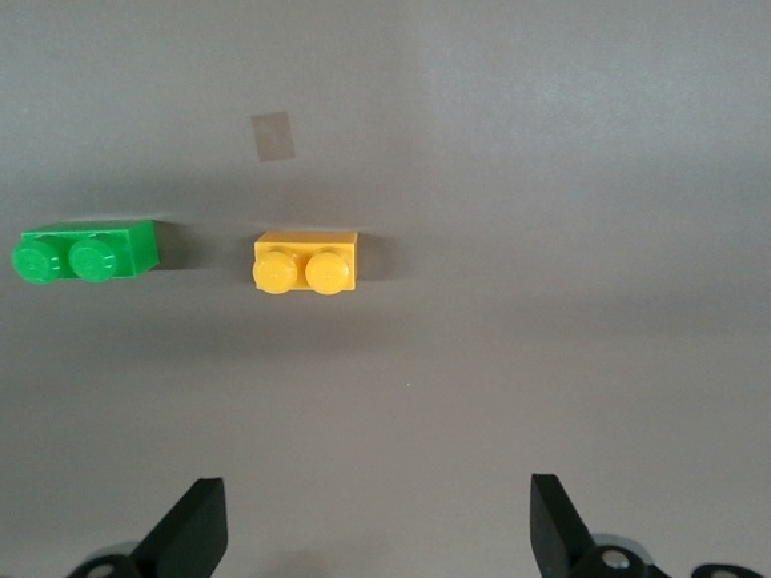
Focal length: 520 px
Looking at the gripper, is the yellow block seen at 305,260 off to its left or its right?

left

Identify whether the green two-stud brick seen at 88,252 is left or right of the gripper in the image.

left

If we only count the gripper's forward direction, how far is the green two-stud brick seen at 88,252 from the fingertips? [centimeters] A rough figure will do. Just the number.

14

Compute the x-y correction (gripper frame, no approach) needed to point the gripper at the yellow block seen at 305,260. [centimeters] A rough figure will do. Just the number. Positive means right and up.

(-6, 7)

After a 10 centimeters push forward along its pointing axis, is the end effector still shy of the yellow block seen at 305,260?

Yes.

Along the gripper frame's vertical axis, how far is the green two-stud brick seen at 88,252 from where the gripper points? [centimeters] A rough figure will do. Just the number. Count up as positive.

7

